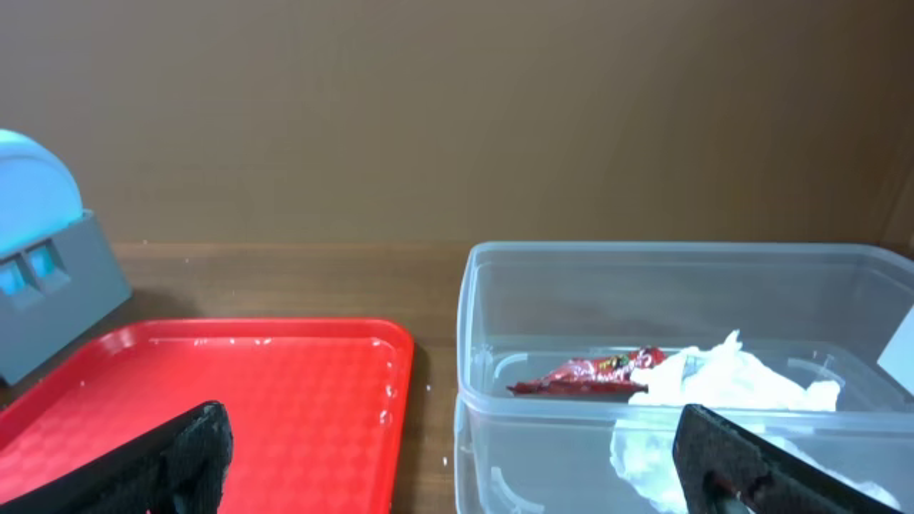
The lateral shift required before the jaws line up with the wrapper at column 587, row 374 is 10.3 cm right.
The distance from the camera to the wrapper at column 587, row 374 is 35.9 cm.
With respect to the fingers, the napkin at column 729, row 379 is located on the right.
Ignoring sideways offset, the napkin at column 729, row 379 is ahead of the fingertips along the gripper's pointing direction by 19.5 cm.
